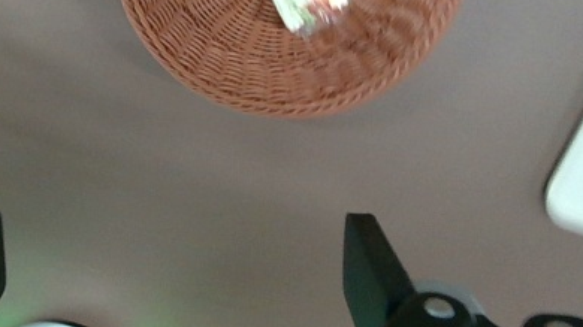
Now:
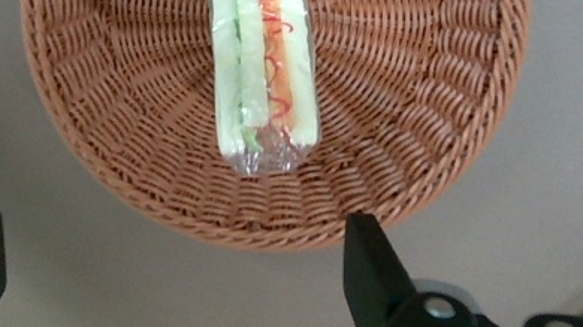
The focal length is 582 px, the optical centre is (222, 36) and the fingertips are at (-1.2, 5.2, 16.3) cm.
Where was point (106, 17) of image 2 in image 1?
out of view
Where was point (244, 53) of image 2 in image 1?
out of view
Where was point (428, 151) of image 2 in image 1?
out of view
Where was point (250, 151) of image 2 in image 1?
[308, 22]
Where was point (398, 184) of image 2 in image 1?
[422, 24]
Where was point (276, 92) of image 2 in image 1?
out of view
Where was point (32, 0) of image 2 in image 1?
out of view
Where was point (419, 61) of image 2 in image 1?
out of view
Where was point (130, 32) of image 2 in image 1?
out of view
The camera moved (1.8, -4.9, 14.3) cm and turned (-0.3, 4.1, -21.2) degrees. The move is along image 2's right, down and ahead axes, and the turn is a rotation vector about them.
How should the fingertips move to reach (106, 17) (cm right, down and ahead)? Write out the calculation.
In image 1: out of view, so can't triangulate
Estimated depth ≈ 39.3 cm
Right of the camera = (x − centre x) × depth / focal length = (106 − 222) × 39.3 / 582 = -7.8 cm
Down from the camera = (y − centre y) × depth / focal length = (17 − 36) × 39.3 / 582 = -1.3 cm
From the fingertips = (right, down, depth) − fingertips = (-7.8, -1.3, 39.3) − (-1.2, 5.2, 16.3) = (-6.6, -6.5, 23.0) cm
Between the fingers? no
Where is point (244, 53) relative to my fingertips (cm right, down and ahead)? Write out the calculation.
In image 1: out of view, so can't triangulate
Estimated depth ≈ 29.3 cm
Right of the camera = (x − centre x) × depth / focal length = (244 − 222) × 29.3 / 582 = 1.1 cm
Down from the camera = (y − centre y) × depth / focal length = (53 − 36) × 29.3 / 582 = 0.9 cm
From the fingertips = (right, down, depth) − fingertips = (1.1, 0.9, 29.3) − (-1.2, 5.2, 16.3) = (2.3, -4.3, 13.0) cm
Between the fingers? no
